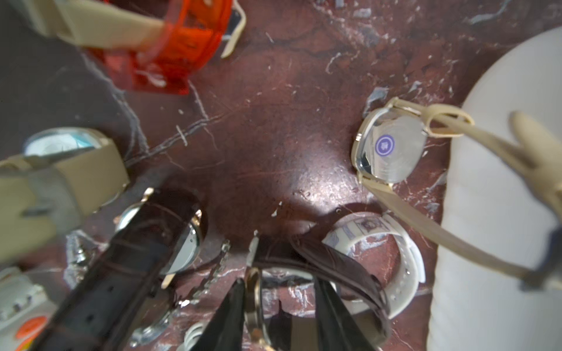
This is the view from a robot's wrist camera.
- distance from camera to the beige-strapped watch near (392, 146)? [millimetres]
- Roughly 96 millimetres.
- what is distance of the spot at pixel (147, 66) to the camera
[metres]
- Roughly 0.062 metres.
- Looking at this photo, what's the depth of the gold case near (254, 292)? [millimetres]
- Roughly 84 millimetres.
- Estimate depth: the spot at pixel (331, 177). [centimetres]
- Roughly 10.6 centimetres.
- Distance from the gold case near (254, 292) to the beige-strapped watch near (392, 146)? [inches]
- Roughly 3.5 inches.
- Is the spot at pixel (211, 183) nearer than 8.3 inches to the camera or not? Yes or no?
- Yes.
